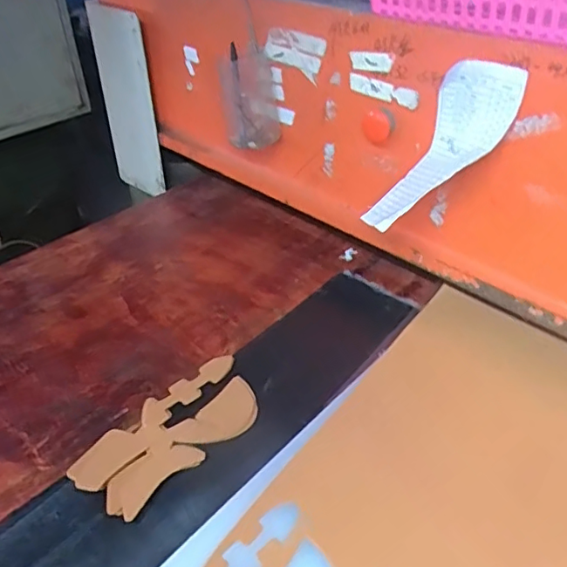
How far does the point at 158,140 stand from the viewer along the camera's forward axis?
1.008 meters

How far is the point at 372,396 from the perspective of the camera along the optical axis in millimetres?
595

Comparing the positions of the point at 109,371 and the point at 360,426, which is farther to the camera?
the point at 109,371

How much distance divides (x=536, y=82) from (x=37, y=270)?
0.713 m

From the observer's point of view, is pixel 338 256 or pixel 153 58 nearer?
pixel 338 256

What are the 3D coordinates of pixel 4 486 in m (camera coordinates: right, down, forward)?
(-0.280, 0.204, 0.571)

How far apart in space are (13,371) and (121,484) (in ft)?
0.815

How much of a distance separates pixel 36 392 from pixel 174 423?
7.26 inches

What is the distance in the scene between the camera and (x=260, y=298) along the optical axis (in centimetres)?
77.9

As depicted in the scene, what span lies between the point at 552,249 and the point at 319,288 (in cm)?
30.9

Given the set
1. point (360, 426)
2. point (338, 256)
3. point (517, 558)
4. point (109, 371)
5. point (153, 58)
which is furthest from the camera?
point (153, 58)

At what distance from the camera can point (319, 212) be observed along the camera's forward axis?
812 mm

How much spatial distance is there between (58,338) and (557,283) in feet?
1.979

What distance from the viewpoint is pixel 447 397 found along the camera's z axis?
0.587 meters

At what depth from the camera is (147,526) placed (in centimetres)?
52.0

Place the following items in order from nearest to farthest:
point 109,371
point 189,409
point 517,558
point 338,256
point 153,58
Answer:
point 517,558 → point 189,409 → point 109,371 → point 338,256 → point 153,58

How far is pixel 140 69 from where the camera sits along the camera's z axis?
1017 millimetres

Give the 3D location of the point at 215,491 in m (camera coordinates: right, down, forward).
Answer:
(-0.063, 0.195, 0.532)

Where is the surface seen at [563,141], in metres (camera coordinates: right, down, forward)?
(0.260, -0.131, 0.527)

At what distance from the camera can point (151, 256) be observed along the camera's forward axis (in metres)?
0.877

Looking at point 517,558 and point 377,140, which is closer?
point 517,558

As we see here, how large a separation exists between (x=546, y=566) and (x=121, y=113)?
0.966m

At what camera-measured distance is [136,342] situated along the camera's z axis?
2.404 feet
